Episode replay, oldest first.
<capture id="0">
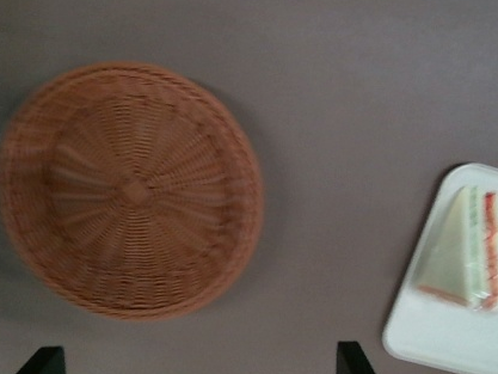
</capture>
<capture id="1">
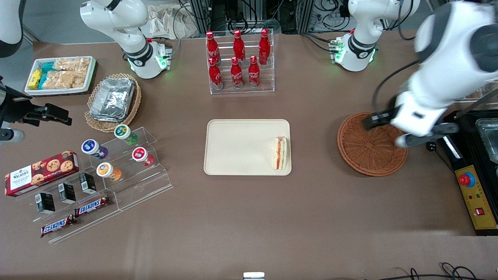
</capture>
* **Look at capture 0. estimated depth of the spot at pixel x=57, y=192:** 557mm
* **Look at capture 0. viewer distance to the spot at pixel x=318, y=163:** 546mm
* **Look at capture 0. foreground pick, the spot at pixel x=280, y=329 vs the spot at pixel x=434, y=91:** the spot at pixel x=434, y=91
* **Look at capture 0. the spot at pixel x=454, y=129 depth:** 528mm
